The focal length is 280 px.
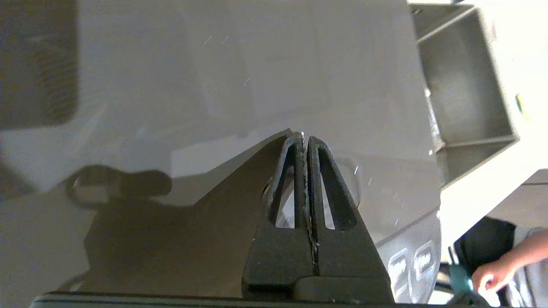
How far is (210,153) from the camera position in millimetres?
114

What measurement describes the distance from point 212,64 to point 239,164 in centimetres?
4.3

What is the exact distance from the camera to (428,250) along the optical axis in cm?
17.3

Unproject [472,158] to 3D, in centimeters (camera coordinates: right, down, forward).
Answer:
(51.2, -0.3, 70.6)

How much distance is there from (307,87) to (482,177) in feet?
2.297

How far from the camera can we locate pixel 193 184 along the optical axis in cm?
11.3

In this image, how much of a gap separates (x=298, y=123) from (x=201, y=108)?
46 mm

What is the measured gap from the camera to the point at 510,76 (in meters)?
0.807

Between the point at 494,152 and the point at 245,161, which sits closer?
the point at 245,161

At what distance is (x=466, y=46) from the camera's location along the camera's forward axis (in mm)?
808

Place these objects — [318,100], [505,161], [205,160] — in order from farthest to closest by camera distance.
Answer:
[505,161], [318,100], [205,160]

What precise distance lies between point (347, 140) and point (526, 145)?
0.901m

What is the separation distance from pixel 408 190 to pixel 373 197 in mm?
31

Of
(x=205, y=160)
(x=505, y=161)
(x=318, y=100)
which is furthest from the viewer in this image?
(x=505, y=161)

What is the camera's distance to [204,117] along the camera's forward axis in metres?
0.112

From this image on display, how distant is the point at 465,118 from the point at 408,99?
81.9 centimetres

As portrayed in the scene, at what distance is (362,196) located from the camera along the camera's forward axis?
0.502 ft

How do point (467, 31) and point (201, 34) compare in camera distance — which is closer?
point (201, 34)

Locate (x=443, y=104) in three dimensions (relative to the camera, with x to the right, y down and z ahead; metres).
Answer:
(0.530, -0.171, 0.857)

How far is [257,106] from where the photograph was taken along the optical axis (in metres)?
0.123

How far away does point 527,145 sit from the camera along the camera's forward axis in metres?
0.762

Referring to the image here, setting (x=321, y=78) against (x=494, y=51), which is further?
(x=494, y=51)

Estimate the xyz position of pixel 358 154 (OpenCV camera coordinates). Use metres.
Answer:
(0.047, -0.003, 0.151)
